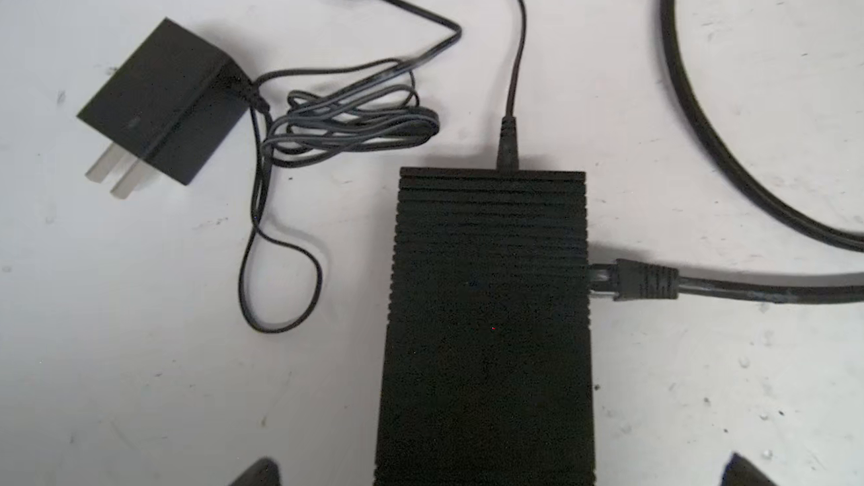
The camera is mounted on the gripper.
Operator: If the black ribbed switch at (x=485, y=386) is tapped gently on its left side as the camera sees it, so it shifts a bit, are the black plug at (x=637, y=280) and the black ribbed switch at (x=485, y=386) further apart or closer together afterwards?
A: closer together B: further apart
Robot: A
Operator: To come at the black power adapter at (x=161, y=102) from its side facing away from the gripper, should you approach it from its right or left, in the camera's view?
A: right B: left
Robot: B
Operator: If a laser pointer held at the black power adapter at (x=161, y=102) put its dot on the black ribbed switch at (x=485, y=386), in which direction across the image was it shining, right or left?
A: left B: right
Robot: B
Operator: Is the gripper's left side, from the camera's view, the side facing the black plug at (x=637, y=280)?
A: yes B: no
Robot: B
Operator: To crop the black plug at (x=637, y=280) out of the photo while keeping the black ribbed switch at (x=485, y=386), which edge should you trim from: top or bottom?
A: bottom B: top
Robot: B
